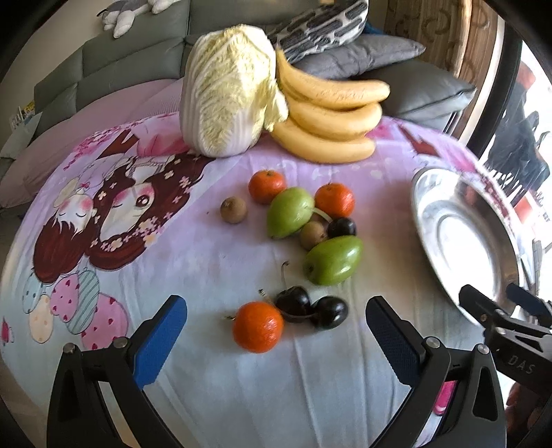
> Would carrying the orange at pixel [257, 328] to the tangerine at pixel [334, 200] move it farther from the camera or closer to the camera?
farther
> In the robot's view, is the tangerine wider than 2.3 inches? (yes/no)
no
> Going by the picture alone, is the orange at pixel [257, 328] up or down from the tangerine? One word.
down
